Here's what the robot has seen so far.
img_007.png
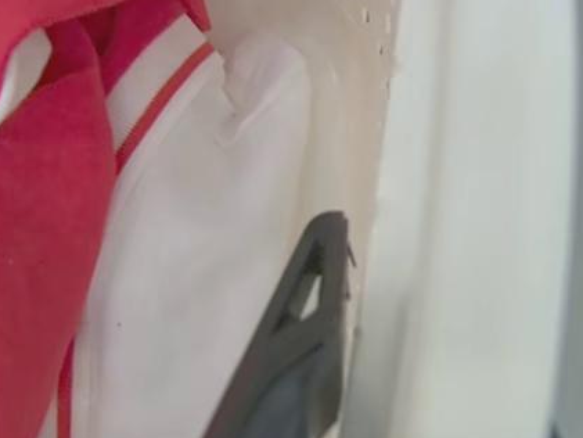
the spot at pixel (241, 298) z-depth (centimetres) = 17.2
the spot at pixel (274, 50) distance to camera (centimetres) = 17.6
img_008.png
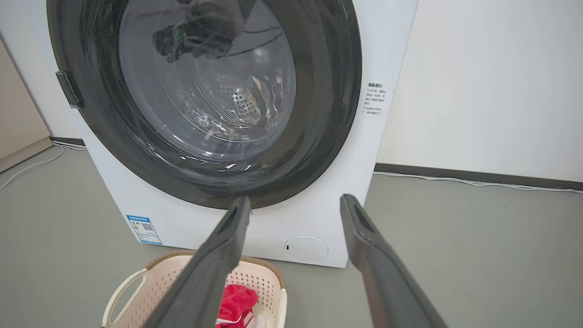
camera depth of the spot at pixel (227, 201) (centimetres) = 44.8
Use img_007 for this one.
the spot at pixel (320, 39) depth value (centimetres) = 17.5
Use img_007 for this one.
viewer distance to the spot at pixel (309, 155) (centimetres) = 18.1
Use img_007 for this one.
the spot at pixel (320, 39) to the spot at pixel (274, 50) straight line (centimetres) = 1.2
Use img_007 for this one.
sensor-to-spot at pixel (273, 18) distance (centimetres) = 17.7
